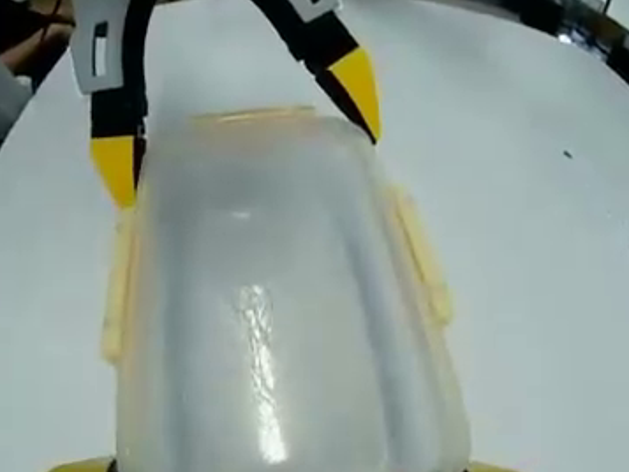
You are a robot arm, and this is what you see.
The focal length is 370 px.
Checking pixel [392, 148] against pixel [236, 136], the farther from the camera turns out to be pixel [392, 148].
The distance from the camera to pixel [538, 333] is 7.7 inches.
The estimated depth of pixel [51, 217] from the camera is 8.9 inches.
